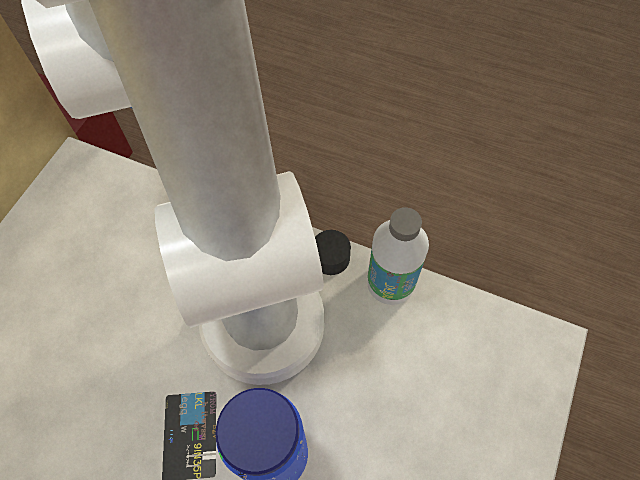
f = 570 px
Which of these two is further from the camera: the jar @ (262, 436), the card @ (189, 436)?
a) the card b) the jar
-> a
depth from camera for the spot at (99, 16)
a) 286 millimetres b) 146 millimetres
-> a
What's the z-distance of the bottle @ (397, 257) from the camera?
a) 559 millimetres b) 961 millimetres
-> a
